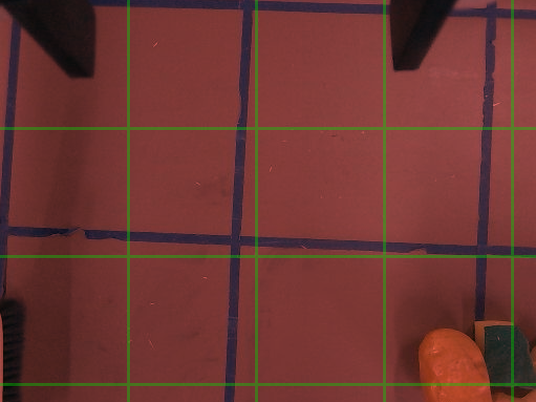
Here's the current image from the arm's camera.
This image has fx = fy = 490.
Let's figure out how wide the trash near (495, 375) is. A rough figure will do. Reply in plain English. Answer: About 0.05 m across.
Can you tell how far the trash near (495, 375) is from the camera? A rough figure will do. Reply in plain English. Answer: That's 0.45 m.
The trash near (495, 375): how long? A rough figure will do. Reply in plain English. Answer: Roughly 0.06 m.
